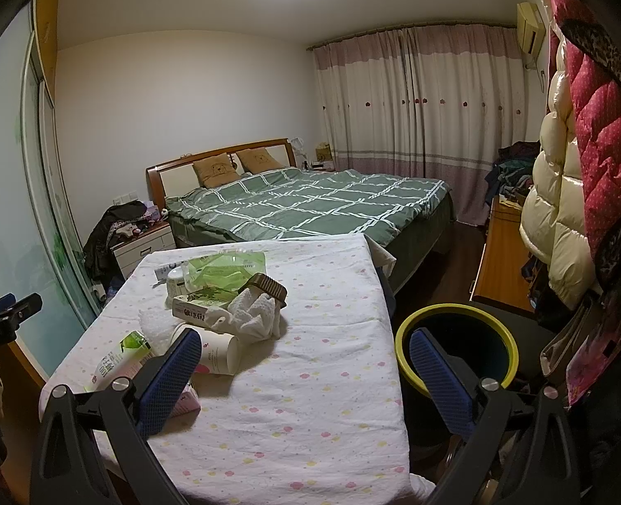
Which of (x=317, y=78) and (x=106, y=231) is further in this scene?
(x=317, y=78)

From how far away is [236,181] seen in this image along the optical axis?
2387 mm

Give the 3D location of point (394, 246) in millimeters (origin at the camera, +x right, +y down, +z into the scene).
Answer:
(399, -30, 1164)

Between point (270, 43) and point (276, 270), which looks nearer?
point (276, 270)

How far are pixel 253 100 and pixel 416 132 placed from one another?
202.5cm

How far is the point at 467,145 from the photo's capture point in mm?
2265

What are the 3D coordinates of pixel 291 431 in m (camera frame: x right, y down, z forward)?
(-0.020, 0.189, 0.220)

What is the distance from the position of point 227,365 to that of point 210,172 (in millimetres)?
2472

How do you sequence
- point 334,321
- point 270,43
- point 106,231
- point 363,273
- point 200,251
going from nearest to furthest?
point 334,321 → point 363,273 → point 200,251 → point 106,231 → point 270,43

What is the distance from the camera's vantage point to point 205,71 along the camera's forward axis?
84.40 inches

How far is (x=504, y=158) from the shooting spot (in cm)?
175.1

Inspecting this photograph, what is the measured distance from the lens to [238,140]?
269.9 centimetres

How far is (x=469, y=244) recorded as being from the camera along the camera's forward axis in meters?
2.192

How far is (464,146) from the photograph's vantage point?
2.291 metres

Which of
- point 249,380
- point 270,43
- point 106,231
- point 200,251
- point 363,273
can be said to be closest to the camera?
point 249,380

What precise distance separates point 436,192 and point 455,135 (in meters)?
1.237

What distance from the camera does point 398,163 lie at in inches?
115.32

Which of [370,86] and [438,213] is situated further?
[370,86]

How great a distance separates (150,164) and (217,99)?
1.077m

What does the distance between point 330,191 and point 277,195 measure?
436 mm

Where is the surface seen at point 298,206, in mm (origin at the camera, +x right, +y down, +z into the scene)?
(-77, -300, 1639)

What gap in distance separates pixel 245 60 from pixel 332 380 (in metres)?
3.449

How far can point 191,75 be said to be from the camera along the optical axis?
2046 millimetres
